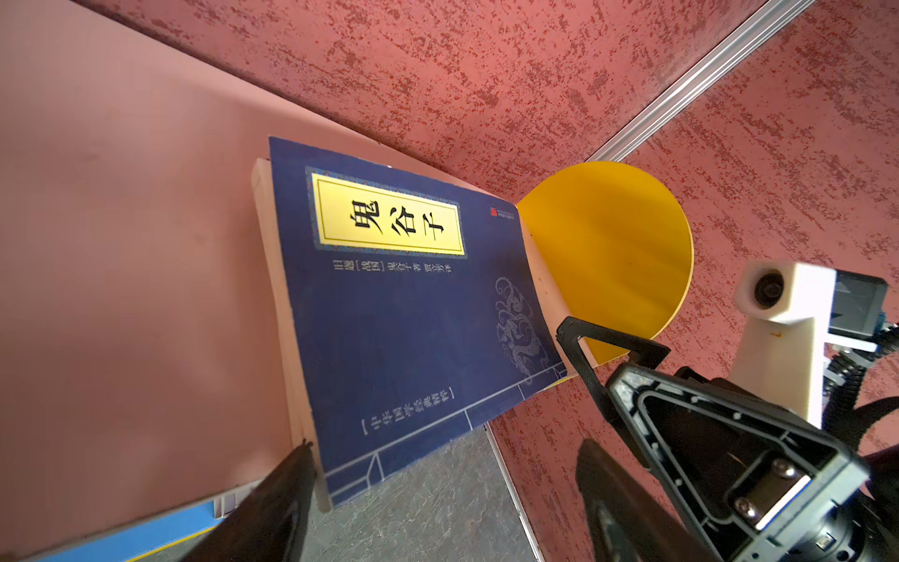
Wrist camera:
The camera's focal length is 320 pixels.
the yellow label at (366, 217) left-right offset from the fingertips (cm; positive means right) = -3.7
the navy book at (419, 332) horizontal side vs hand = left
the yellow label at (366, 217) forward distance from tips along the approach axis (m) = 0.082
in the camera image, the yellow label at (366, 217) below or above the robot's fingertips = above
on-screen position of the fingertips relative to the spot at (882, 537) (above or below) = above
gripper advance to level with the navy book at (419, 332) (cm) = 5.8
